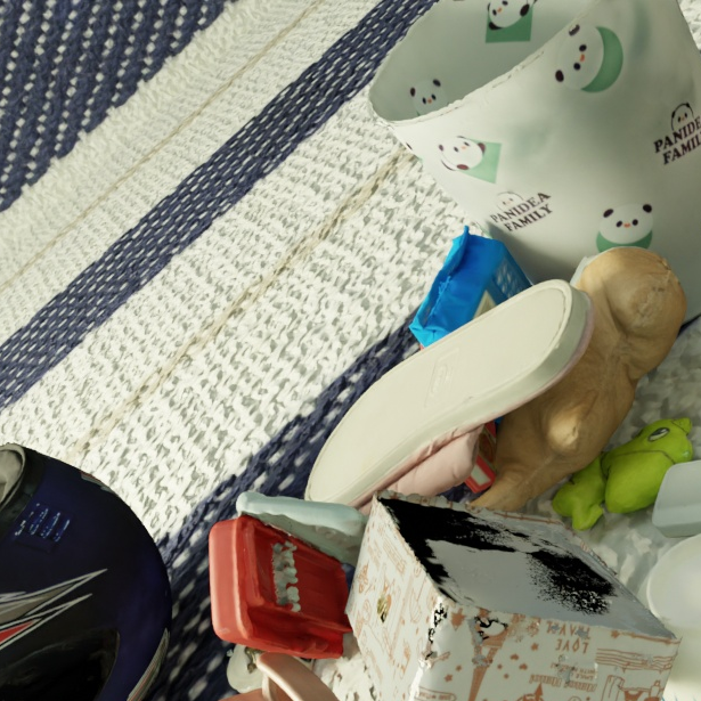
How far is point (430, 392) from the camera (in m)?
0.675
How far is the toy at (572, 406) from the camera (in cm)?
70.9
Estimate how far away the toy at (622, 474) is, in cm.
69.6
